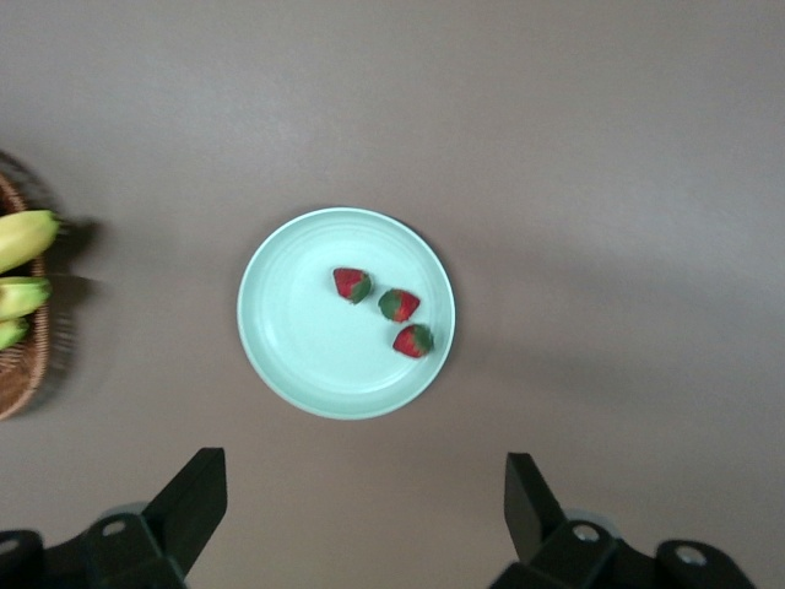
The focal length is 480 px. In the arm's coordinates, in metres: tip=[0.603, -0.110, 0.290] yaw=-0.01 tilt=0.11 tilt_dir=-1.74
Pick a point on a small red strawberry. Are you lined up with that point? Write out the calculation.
Small red strawberry: at (399, 303)
Spot straight below the gripper: (390, 311)
Offset right in the picture ≈ 0.008 m
Offset up in the picture ≈ 0.007 m
Picture right, in the arm's axes = (cos(yaw), sin(yaw)) = (cos(-0.01), sin(-0.01)) = (1.000, -0.010)
Picture up, in the arm's axes = (-sin(yaw), cos(yaw)) = (0.010, 1.000)
Move = offset right × picture right + offset up × picture up = 0.008 × (1.000, -0.010) + 0.007 × (0.010, 1.000) = (0.008, 0.007) m
Target = tip + move = (0.603, -0.110) + (0.008, 0.007) = (0.611, -0.103) m
Length of the move = √(0.008² + 0.007²) = 0.011 m
Lined up (within 0.02 m)? 0.011 < 0.02, so yes
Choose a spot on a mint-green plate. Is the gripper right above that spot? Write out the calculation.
Mint-green plate: at (320, 349)
Spot straight below the gripper: (390, 311)
Offset right in the picture ≈ -0.069 m
Offset up in the picture ≈ -0.043 m
Picture right, in the arm's axes = (cos(yaw), sin(yaw)) = (cos(-0.01), sin(-0.01)) = (1.000, -0.010)
Picture up, in the arm's axes = (-sin(yaw), cos(yaw)) = (0.010, 1.000)
Move = offset right × picture right + offset up × picture up = -0.069 × (1.000, -0.010) + (-0.043) × (0.010, 1.000) = (-0.069, -0.042) m
Target = tip + move = (0.603, -0.110) + (-0.069, -0.042) = (0.534, -0.152) m
Length of the move = √((-0.069)² + (-0.042)²) = 0.081 m
Lined up (within 0.02 m)? 0.081 ≥ 0.02, so no
